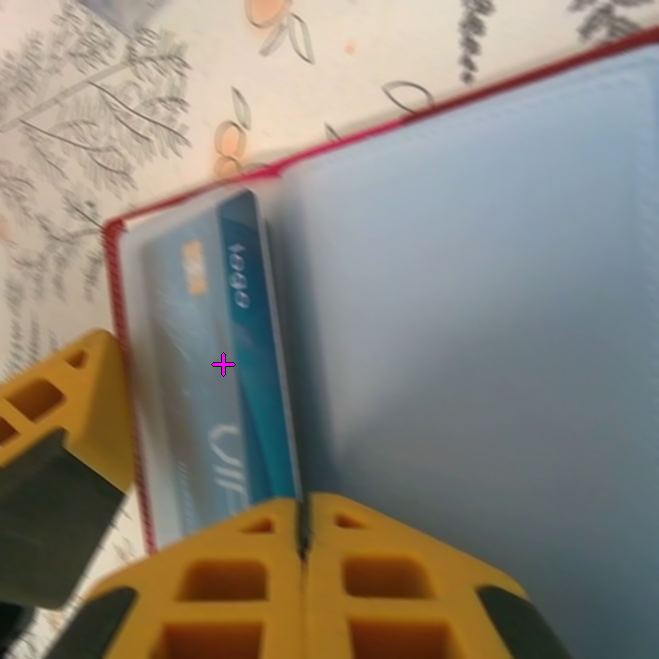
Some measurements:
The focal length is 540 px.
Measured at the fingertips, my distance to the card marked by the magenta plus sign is 4 cm.
